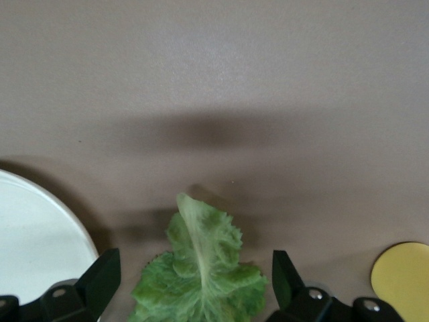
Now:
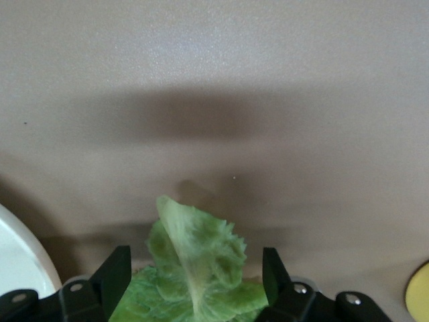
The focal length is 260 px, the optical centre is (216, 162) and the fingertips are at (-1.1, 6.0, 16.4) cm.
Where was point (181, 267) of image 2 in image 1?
[193, 249]
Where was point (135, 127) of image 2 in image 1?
[159, 143]
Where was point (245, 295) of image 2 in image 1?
[242, 274]
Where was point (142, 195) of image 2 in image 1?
[163, 195]
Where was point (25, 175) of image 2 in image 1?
[76, 179]
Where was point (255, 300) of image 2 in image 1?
[249, 277]
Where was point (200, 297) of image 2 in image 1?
[206, 274]
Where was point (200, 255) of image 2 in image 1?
[207, 238]
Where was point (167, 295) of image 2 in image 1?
[181, 272]
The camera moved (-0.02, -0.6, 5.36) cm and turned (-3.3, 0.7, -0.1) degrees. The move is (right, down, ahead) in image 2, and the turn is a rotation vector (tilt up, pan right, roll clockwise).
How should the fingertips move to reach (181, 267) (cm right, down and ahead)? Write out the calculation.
Match in image 1: (193, 249)
Lens distortion: small
Without the rotation = (193, 249) rotated by (3.3, -0.7, 0.1) degrees = (190, 233)
Parallax in y = 233 - 267 = -34 px
Pixels from centre = 233 - 162 = 71 px
Depth = (focal length × move down - pixels from centre × move ahead) / parallax = (260 × (-0.6) - 71 × 5.36) / (-34) = (-156 - 380.56) / (-34) = -536.56 / (-34) = 15.8 cm
Right of the camera = (x - centre x) × depth / focal length = (181 - 216) × 15.8 / 260 = -2.1 cm
Down from the camera = (y - centre y) × depth / focal length = (267 - 162) × 15.8 / 260 = 6.4 cm
From the fingertips = (right, down, depth) - fingertips = (-2.1, 6.4, 15.8) - (-1.1, 6.0, 16.4) = (-1.0, 0.4, -0.6) cm
Between the fingers? yes
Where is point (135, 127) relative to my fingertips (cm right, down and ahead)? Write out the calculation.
Match in image 1: (159, 143)
Lens distortion: small
Without the rotation = (159, 143) rotated by (3.3, -0.7, 0.1) degrees = (155, 128)
Parallax in x = 155 - 135 = 20 px
Pixels from centre = 155 - 216 = -61 px
Depth = (focal length × move right - pixels from centre × move ahead) / parallax = (260 × (-0.02) - (-61) × 5.36) / 20 = (-5.2 - (-326.96)) / 20 = 321.76 / 20 = 16.1 cm
Right of the camera = (x - centre x) × depth / focal length = (135 - 216) × 16.1 / 260 = -5.0 cm
Down from the camera = (y - centre y) × depth / focal length = (127 - 162) × 16.1 / 260 = -2.2 cm
From the fingertips = (right, down, depth) - fingertips = (-5.0, -2.2, 16.1) - (-1.1, 6.0, 16.4) = (-3.9, -8.2, -0.3) cm
Between the fingers? no
